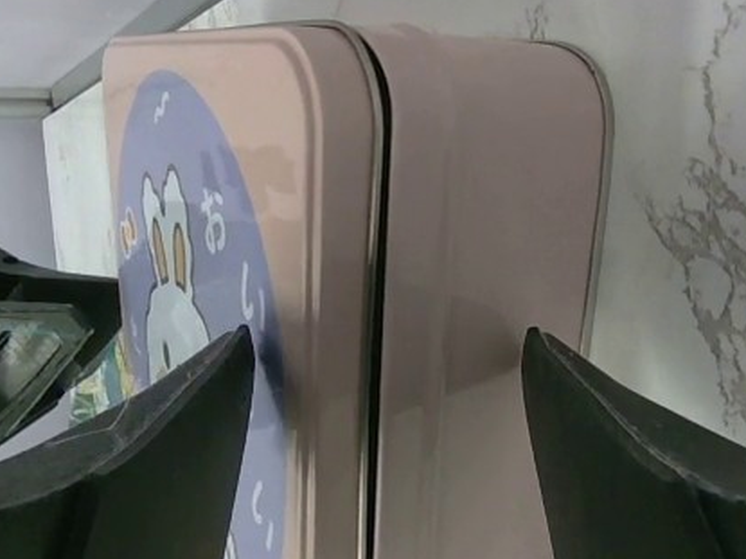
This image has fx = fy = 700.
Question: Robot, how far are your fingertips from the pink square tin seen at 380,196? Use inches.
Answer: From the fingertips, the distance to the pink square tin seen at 380,196 comes to 1.5 in.

